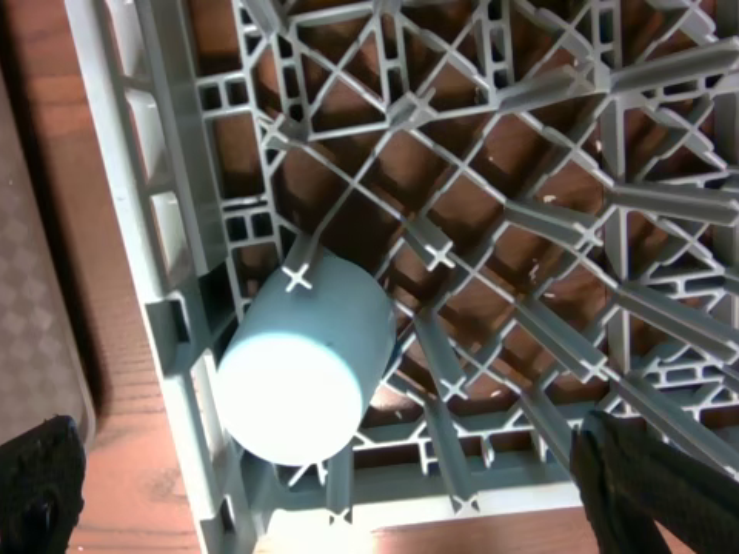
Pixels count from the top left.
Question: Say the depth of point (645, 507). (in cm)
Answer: 7.5

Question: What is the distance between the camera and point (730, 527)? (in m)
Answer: 0.063

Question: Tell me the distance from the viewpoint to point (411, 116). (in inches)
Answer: 9.5

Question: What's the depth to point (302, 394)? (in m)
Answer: 0.180

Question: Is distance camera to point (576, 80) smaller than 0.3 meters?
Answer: Yes

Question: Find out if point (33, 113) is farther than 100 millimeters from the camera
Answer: Yes

